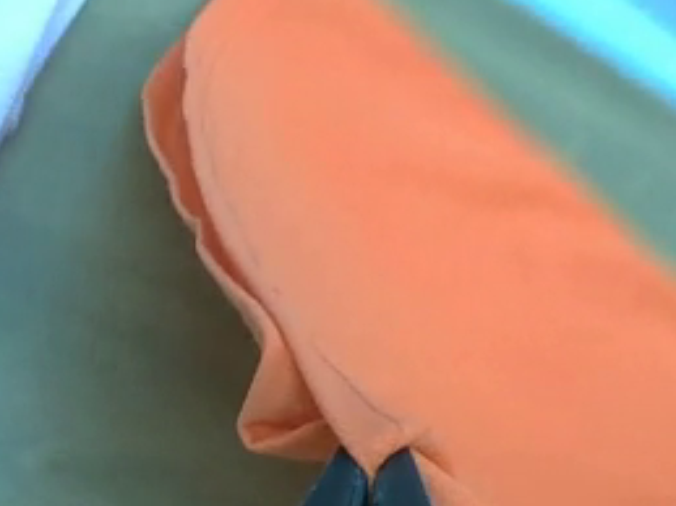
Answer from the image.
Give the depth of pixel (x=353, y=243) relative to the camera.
around 45.0 centimeters
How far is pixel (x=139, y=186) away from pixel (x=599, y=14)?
around 28.6 centimeters
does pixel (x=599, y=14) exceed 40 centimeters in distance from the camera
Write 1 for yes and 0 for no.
1
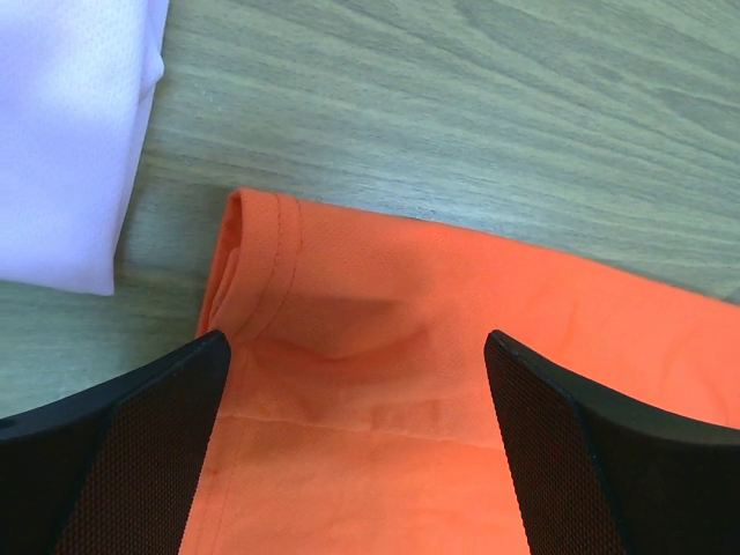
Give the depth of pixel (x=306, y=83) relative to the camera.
around 15.4 centimeters
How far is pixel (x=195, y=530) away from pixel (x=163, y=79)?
around 15.5 centimeters
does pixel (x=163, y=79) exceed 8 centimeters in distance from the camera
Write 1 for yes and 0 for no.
1
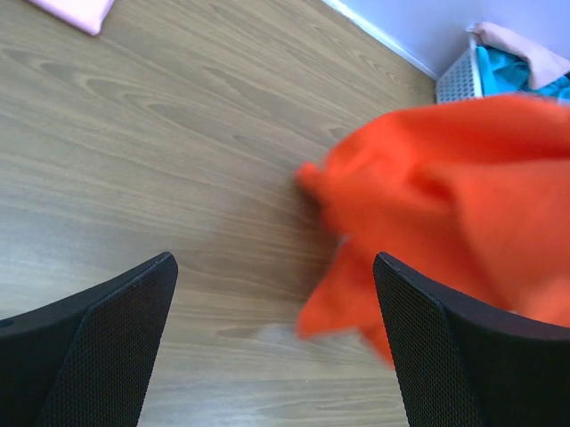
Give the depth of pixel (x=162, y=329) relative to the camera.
around 13.4 centimeters
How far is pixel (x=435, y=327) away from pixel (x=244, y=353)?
around 28.9 centimeters
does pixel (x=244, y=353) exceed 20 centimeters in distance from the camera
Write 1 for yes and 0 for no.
1
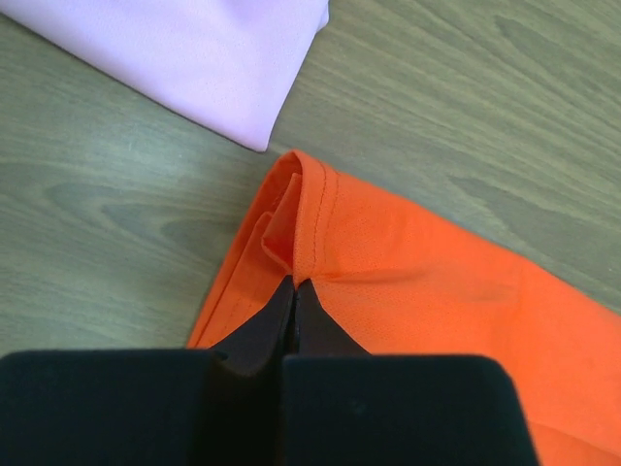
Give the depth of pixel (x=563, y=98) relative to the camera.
around 23.3 centimeters
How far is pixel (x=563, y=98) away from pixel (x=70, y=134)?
around 27.4 centimeters
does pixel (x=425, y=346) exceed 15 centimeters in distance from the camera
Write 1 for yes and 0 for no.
1
